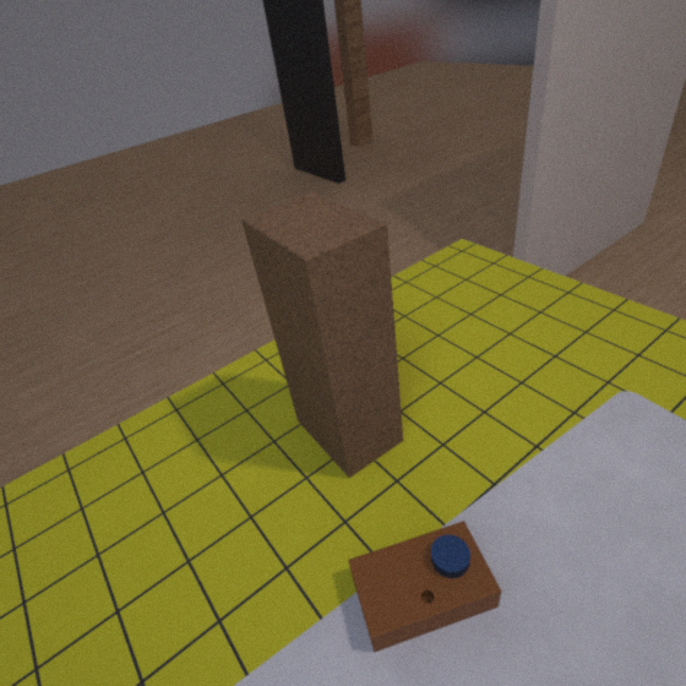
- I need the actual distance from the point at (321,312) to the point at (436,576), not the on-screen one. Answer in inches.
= 6
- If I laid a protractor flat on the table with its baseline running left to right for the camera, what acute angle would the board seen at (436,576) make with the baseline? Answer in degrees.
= 15
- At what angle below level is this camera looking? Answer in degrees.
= 38
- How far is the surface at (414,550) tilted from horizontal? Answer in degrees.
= 0
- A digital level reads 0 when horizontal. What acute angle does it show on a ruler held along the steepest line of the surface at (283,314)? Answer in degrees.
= 90
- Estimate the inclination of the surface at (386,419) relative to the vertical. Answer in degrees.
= 0
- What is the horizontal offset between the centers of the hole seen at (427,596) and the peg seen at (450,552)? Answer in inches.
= 1
